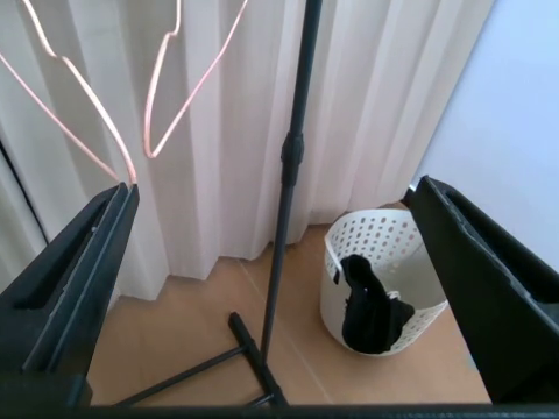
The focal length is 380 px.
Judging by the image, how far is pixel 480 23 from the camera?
4.188 ft

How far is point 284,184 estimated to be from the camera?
65.5 centimetres

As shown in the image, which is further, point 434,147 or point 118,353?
point 434,147

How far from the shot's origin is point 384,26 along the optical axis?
1.065m

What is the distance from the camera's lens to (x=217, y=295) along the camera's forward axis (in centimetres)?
135.2

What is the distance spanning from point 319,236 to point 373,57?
0.753 meters

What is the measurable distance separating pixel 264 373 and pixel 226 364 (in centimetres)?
12.6

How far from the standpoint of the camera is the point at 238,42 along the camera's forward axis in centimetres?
90.7

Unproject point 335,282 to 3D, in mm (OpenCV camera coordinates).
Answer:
(155, 202, 1079)

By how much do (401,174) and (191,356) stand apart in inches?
43.51

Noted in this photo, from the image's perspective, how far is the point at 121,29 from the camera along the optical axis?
29.99 inches

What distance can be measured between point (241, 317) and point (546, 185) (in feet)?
3.528

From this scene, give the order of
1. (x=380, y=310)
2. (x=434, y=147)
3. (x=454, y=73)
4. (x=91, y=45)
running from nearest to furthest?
1. (x=91, y=45)
2. (x=380, y=310)
3. (x=454, y=73)
4. (x=434, y=147)

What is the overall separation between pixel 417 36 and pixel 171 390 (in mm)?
1278

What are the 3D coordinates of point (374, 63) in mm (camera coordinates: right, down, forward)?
(274, -427, 1138)

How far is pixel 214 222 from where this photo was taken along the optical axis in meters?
1.277

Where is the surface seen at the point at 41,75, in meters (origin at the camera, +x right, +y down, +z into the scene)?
(-0.482, -0.273, 0.728)

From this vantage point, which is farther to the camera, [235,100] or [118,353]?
[118,353]

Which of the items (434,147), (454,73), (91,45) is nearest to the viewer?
(91,45)

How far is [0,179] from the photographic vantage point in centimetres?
72.8

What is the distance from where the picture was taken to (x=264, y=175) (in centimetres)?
118.3

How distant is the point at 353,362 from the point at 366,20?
1.008 meters

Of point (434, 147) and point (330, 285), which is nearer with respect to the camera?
point (330, 285)
